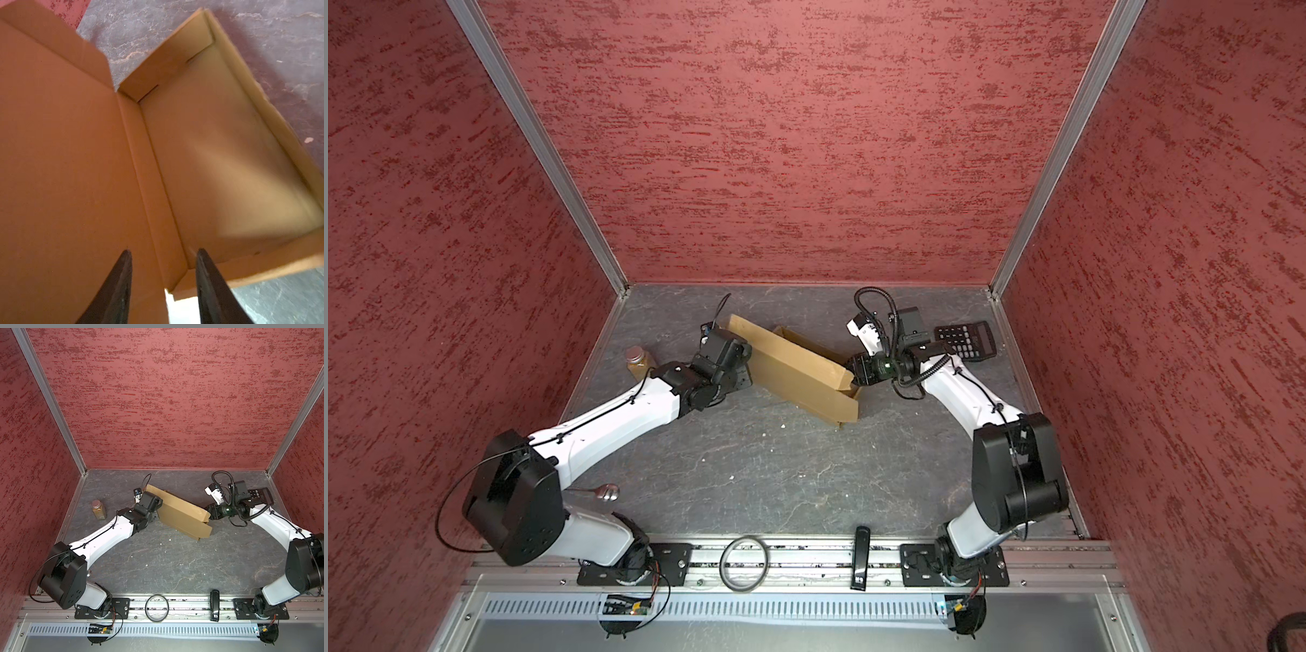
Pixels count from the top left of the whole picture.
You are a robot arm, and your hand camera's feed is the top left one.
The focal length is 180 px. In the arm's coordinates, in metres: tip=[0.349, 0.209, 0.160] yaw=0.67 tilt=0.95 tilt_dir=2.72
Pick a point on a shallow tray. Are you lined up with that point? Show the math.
Shallow tray: pixel (227, 157)
Going straight down, the gripper lands at: (227, 241)
Offset right in the picture ≈ 0.013 m
Offset up in the picture ≈ 0.093 m
Picture right, in the arm's axes = (cos(yaw), sin(yaw)) = (cos(0.67), sin(0.67)) = (0.784, 0.621)
Picture up, in the arm's axes = (-sin(yaw), cos(yaw)) = (-0.621, 0.784)
Move = offset right × picture right + offset up × picture up = 0.013 × (0.784, 0.621) + 0.093 × (-0.621, 0.784) = (-0.048, 0.081) m
New position = tip + move = (0.349, 0.209) + (-0.048, 0.081) = (0.301, 0.290) m
Distance to move = √((-0.048)² + 0.081²) = 0.094 m
Lined up (within 0.02 m)? 0.094 ≥ 0.02, so no
